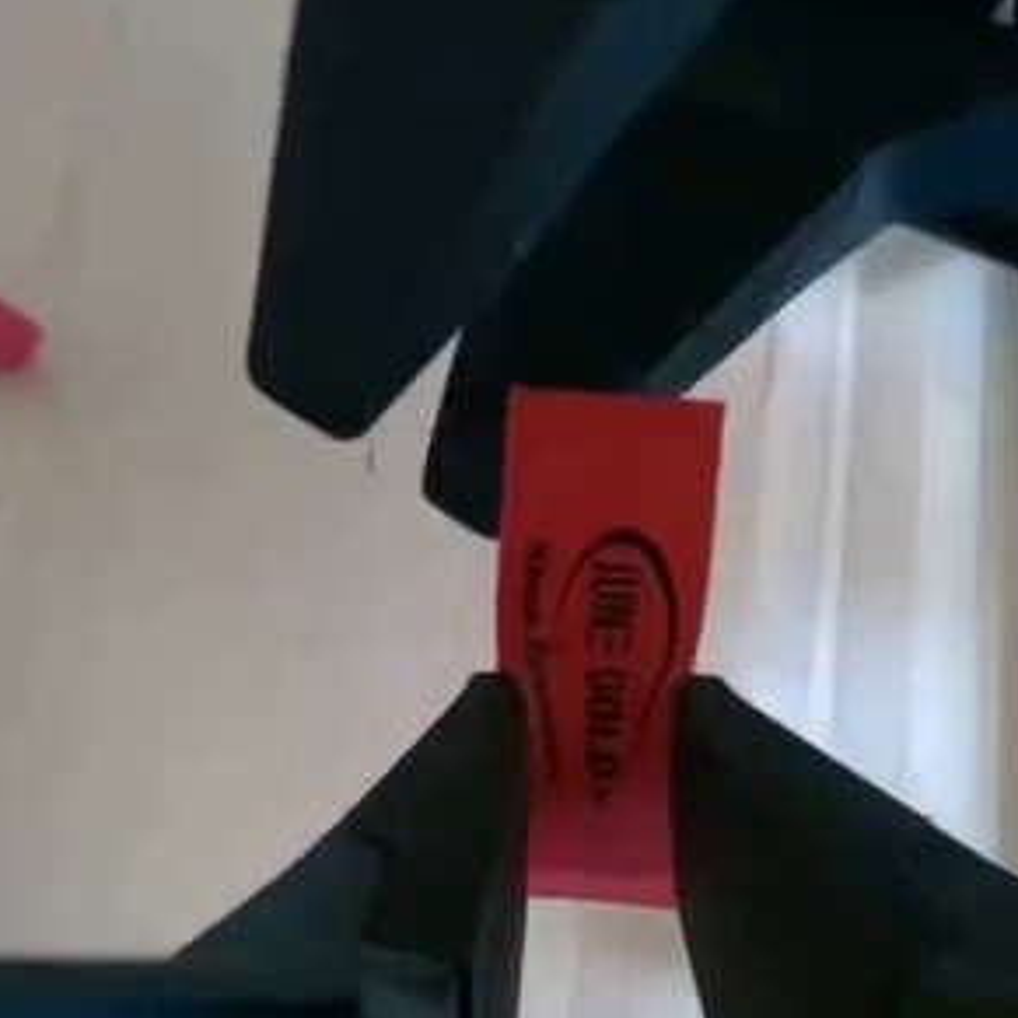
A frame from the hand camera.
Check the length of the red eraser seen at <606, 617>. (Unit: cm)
~4.9 cm
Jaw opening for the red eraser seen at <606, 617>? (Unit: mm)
~19 mm
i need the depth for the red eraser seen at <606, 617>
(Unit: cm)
~11.1 cm
